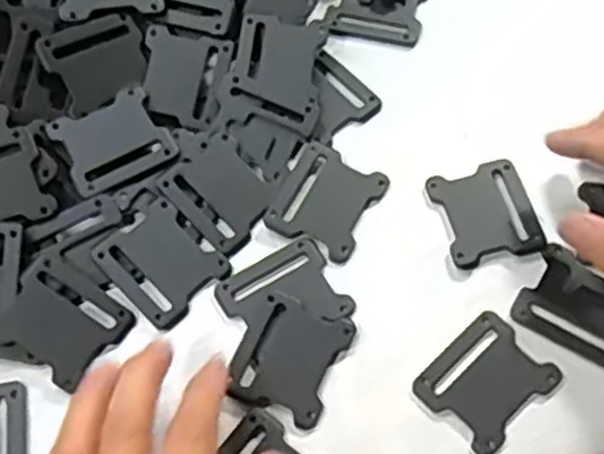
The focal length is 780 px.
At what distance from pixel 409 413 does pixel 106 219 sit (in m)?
0.16

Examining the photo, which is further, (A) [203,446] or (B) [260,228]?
(B) [260,228]

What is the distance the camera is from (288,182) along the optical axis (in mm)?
371

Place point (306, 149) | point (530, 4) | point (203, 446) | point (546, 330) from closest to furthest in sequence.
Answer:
point (203, 446) → point (546, 330) → point (306, 149) → point (530, 4)

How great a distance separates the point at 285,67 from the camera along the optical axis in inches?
15.42

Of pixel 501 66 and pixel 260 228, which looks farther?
pixel 501 66

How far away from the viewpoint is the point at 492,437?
1.034 ft

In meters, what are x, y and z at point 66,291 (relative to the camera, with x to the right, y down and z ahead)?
(-0.103, 0.028, 0.346)

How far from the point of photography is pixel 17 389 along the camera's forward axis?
334mm

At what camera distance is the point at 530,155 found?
37.3 cm

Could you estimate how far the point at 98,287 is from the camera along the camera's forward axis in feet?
1.14

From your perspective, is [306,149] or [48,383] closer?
[48,383]

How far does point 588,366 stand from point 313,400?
119 millimetres

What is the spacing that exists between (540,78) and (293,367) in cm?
19.6

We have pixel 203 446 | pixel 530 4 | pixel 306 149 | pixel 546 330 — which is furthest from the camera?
pixel 530 4

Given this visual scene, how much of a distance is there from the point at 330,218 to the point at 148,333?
97 millimetres

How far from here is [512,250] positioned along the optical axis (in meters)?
0.35

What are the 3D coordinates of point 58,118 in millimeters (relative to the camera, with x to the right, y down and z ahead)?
(-115, -51, 377)

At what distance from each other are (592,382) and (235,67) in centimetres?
22.4

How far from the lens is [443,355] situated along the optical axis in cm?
33.3

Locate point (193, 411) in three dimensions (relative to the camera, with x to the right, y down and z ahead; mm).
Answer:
(-40, 67, 284)

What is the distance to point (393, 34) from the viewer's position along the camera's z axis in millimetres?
413

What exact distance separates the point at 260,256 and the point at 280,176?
0.04 m
